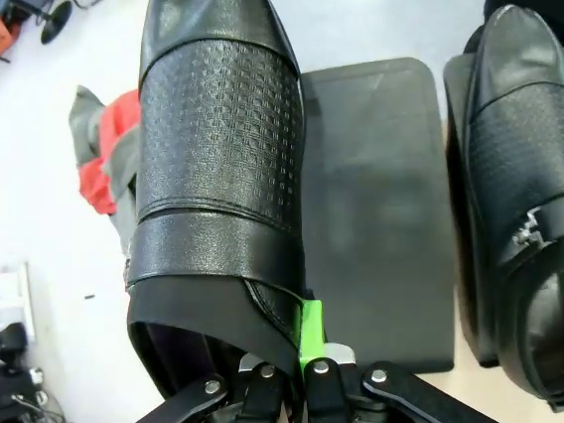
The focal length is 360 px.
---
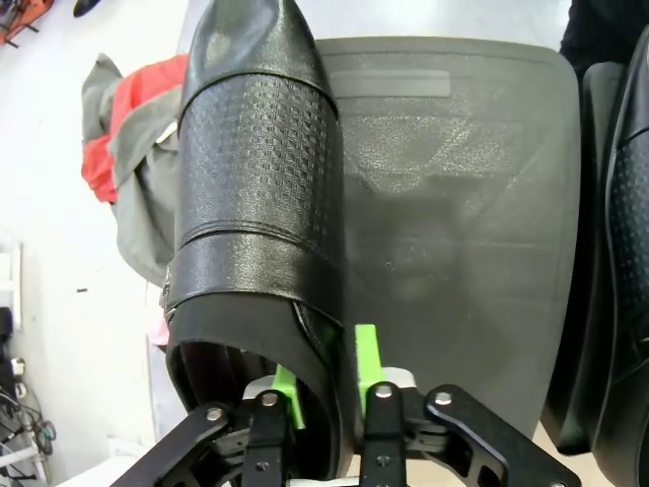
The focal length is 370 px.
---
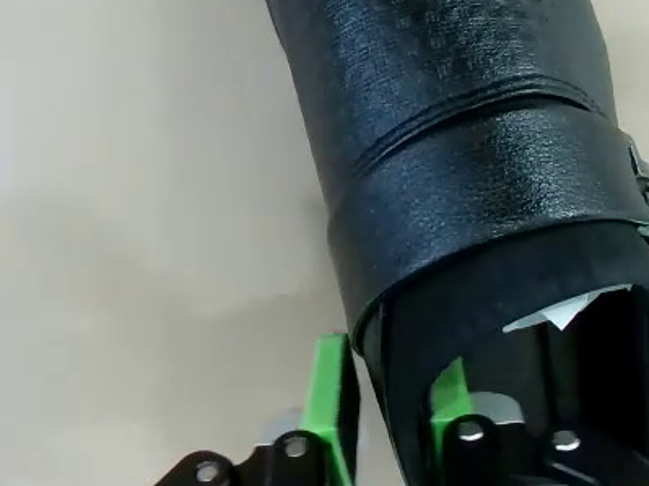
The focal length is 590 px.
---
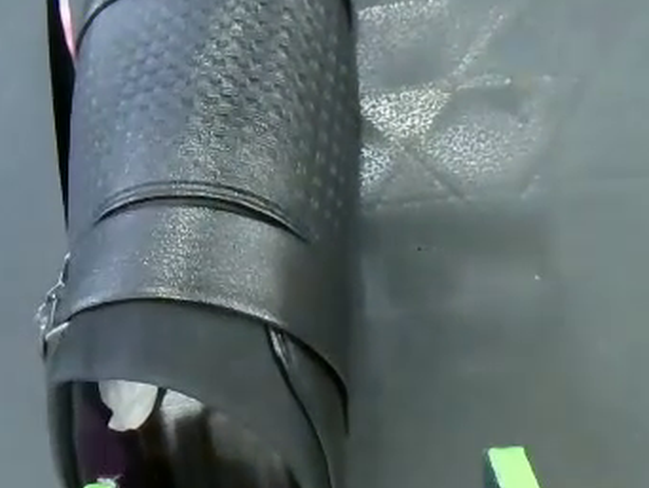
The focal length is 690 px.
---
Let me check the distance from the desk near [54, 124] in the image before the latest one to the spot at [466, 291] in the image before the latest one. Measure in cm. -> 14.6 centimetres
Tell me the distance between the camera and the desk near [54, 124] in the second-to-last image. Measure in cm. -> 17.8 centimetres
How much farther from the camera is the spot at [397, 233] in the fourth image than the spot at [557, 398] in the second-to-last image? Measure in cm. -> 8.1 centimetres
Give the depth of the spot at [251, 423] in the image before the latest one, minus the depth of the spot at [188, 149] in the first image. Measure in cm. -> 9.3 centimetres
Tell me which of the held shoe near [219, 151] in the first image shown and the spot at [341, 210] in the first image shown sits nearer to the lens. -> the held shoe near [219, 151] in the first image shown
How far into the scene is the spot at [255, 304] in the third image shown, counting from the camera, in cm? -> 19.6 centimetres
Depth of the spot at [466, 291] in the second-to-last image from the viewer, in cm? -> 9.8 centimetres
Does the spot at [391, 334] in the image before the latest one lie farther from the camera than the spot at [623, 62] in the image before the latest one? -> no
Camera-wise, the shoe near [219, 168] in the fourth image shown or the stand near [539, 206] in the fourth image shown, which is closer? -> the shoe
